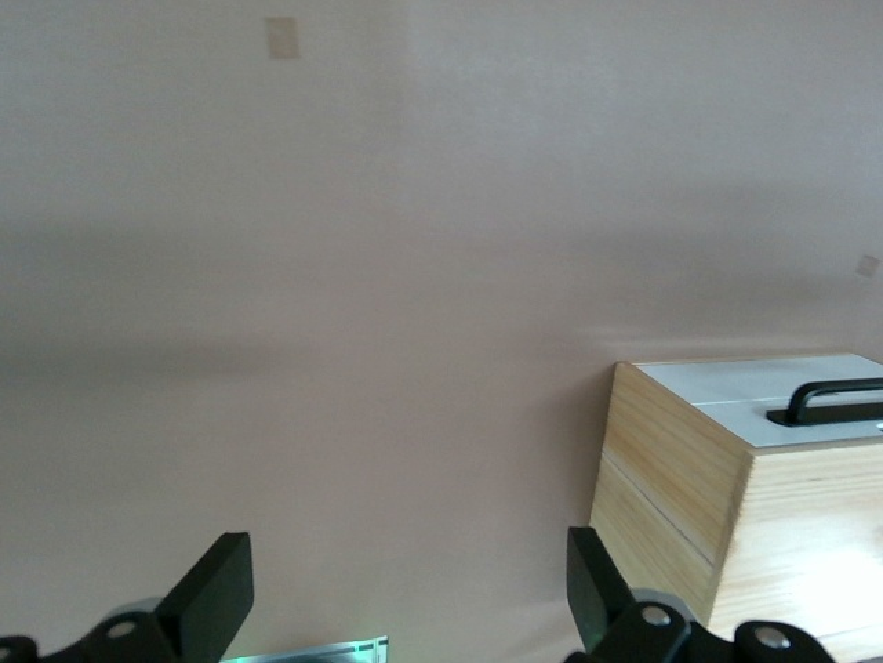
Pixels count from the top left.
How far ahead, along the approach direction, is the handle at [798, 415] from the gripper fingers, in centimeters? 29.3 centimeters
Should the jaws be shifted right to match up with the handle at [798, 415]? Yes
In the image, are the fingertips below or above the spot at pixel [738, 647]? Above
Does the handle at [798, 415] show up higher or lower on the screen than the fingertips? Higher
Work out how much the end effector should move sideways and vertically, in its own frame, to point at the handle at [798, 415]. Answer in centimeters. Right: 31.4 centimeters, down: 3.0 centimeters
